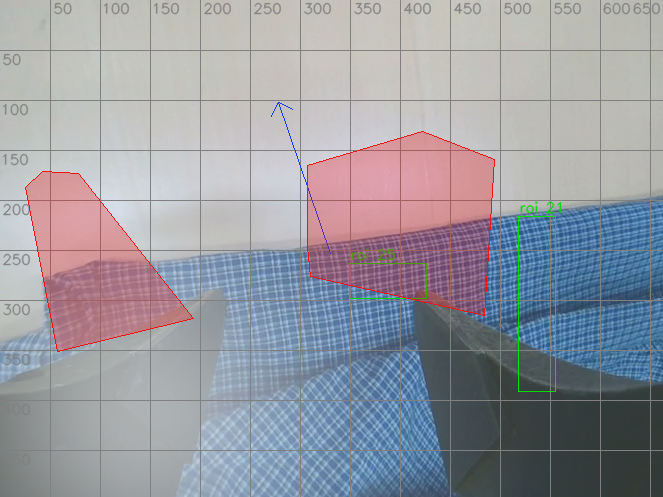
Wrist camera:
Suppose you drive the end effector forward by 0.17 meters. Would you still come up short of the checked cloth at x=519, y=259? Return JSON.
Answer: {"value": false}
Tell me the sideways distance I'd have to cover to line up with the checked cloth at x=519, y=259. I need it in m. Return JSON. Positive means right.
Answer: {"right_m": 0.138}
